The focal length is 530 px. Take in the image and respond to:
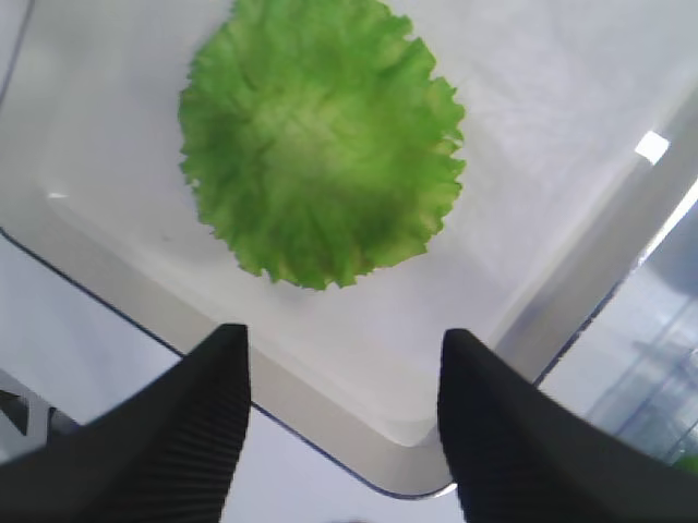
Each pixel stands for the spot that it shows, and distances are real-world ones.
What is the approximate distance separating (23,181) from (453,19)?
0.210m

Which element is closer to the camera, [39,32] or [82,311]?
[39,32]

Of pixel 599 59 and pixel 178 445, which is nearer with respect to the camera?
pixel 178 445

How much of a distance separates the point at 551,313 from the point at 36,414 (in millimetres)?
280

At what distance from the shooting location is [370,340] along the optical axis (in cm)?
24.5

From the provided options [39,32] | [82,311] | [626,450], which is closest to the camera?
[626,450]

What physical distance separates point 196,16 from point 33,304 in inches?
6.88

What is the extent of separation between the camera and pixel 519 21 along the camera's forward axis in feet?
0.657

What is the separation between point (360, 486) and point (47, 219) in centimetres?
20.2

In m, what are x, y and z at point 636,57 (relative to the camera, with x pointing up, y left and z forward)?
(0.068, -0.103, 0.195)

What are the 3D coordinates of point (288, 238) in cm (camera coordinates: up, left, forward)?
(0.3, 2.7, 22.2)

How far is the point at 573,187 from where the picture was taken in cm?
20.9

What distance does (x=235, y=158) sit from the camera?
219 mm

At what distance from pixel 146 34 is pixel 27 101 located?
0.201 feet

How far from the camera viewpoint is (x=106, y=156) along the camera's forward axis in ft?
0.829

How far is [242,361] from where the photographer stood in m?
0.113

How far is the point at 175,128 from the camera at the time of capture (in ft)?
0.792

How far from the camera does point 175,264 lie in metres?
0.259

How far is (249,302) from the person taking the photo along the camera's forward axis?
25.5 centimetres

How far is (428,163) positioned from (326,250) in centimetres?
5.4

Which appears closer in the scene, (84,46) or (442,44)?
(442,44)

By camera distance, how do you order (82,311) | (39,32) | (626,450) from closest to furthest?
(626,450)
(39,32)
(82,311)

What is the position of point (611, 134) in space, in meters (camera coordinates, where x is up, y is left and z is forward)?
(0.042, -0.098, 0.202)
